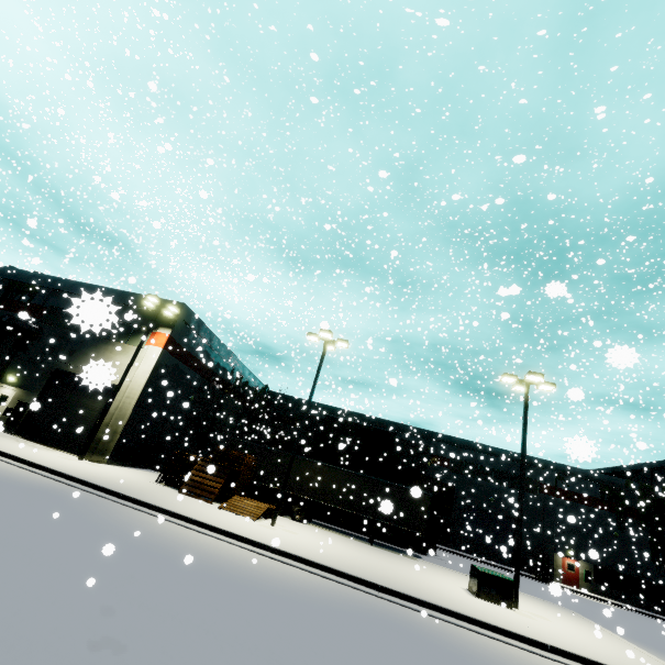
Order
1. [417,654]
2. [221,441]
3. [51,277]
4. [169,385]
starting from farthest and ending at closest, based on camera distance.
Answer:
[221,441], [51,277], [169,385], [417,654]

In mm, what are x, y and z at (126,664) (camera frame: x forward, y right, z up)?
(4395, -2585, -4182)

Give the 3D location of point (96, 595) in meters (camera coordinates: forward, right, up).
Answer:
(5.86, -3.97, -4.42)

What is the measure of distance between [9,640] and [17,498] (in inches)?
299

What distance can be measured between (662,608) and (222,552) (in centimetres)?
4315

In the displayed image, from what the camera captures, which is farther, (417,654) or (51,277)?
(51,277)

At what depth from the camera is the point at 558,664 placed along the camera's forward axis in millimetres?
9786

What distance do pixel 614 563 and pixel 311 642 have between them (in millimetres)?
41536

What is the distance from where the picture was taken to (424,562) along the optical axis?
65.7ft

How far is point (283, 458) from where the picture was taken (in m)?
25.9

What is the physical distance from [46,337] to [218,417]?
1451 centimetres

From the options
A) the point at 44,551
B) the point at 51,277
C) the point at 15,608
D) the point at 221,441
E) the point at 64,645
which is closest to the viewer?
the point at 64,645

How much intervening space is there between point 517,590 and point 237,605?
1306 cm

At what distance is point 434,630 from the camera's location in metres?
9.45

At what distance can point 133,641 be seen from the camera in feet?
16.2

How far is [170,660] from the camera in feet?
15.6

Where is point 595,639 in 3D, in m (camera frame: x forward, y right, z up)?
(13.13, 9.69, -11.36)

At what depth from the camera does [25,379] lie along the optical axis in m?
23.4

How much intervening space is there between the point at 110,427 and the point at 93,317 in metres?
24.0

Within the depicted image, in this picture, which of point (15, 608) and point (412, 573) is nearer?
point (15, 608)

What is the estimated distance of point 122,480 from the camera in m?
15.2

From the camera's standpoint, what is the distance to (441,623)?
10.2 metres
